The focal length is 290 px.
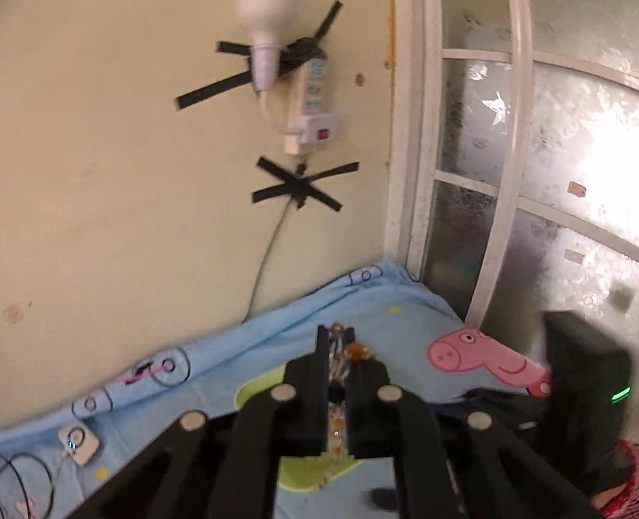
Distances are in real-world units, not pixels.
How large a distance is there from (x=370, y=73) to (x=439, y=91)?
15.7 centimetres

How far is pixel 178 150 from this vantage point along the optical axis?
331 millimetres

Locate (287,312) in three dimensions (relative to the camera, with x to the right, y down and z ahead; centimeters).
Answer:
(-5.8, 9.4, 51.4)

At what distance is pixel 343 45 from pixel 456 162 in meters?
0.334

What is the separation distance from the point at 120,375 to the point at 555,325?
527 millimetres

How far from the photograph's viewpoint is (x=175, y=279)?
15.43 inches

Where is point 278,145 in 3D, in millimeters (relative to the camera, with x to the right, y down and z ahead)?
(-65, -178, 427)

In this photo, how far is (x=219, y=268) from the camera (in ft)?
1.432

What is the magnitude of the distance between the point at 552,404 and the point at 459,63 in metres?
0.616

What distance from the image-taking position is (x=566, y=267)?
0.394 metres

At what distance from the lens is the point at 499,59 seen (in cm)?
37.6

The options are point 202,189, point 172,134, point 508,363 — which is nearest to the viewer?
point 172,134

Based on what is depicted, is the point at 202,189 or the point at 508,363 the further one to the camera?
the point at 508,363

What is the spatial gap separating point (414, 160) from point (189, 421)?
649 mm

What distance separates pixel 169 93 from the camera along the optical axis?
0.950 feet

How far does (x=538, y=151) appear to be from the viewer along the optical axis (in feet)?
1.252

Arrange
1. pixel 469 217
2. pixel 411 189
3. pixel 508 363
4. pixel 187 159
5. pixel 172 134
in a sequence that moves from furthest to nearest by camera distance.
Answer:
pixel 411 189 → pixel 469 217 → pixel 508 363 → pixel 187 159 → pixel 172 134

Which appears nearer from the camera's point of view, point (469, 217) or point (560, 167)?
point (560, 167)

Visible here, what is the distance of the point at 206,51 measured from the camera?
0.292m

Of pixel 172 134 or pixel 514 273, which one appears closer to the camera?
pixel 172 134

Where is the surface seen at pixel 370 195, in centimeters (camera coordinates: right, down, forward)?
(10.8, -13.8, 60.9)

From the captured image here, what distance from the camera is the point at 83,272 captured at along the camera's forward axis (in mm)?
290

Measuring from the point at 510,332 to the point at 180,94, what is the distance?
74.5cm
